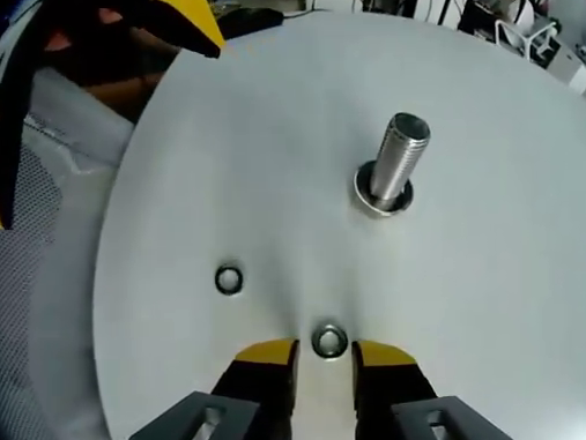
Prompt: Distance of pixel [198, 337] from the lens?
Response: Its depth is about 12.4 centimeters.

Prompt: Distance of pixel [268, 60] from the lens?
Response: Its depth is about 22.6 centimeters.

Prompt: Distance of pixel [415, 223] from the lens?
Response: Its depth is about 13.9 centimeters.

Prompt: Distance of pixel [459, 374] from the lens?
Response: Its depth is about 9.8 centimeters.

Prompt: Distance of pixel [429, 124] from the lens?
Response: Its depth is about 17.2 centimeters.

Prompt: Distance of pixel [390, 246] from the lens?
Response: Its depth is about 13.5 centimeters.

